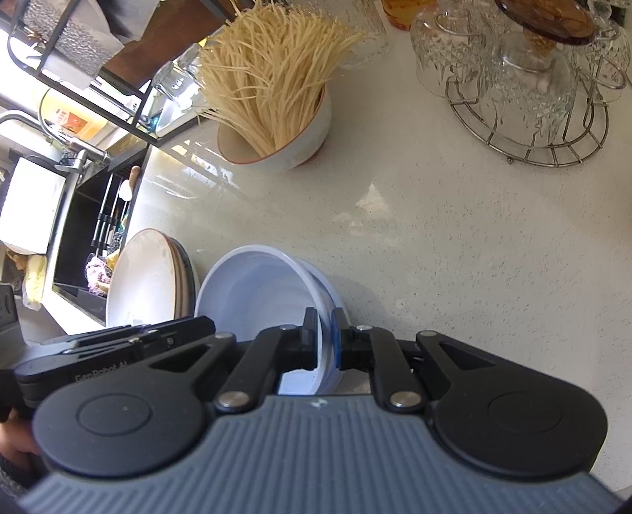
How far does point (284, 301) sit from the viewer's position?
0.198 meters

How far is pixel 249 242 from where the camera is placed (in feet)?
0.953

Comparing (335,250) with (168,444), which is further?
(335,250)

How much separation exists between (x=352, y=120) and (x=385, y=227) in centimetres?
11.9

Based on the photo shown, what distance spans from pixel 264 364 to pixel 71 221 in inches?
45.74

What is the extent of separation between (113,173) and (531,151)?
32.63 inches

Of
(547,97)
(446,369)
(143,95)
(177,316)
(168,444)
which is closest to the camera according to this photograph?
(168,444)

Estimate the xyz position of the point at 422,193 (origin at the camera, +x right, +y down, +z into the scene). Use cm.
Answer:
(8.3, -3.9, 22.3)

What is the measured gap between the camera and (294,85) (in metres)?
0.207

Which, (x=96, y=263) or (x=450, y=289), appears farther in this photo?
(x=96, y=263)

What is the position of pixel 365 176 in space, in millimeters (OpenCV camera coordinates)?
(40, -58, 250)

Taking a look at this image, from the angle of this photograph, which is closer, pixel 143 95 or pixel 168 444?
pixel 168 444

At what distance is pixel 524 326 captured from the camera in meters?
0.162

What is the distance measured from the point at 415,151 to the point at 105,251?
0.721 metres

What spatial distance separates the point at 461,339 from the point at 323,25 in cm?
26.1

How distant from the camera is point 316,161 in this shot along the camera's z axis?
27.9cm

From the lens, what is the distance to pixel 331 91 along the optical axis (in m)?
0.298

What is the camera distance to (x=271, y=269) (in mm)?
190

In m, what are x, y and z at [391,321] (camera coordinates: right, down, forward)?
(0.053, 0.058, 0.208)

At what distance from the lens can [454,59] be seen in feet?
0.520

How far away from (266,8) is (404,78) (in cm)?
15.5

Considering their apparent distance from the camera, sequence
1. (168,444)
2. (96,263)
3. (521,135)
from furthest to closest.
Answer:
(96,263), (521,135), (168,444)

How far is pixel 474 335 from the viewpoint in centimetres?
17.7
